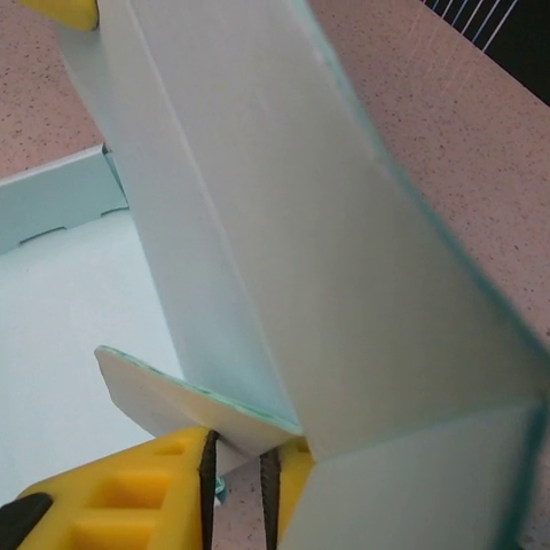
1. tool tip to the paper box at (276, 268), distance please
No need to be exact.
0.04 m
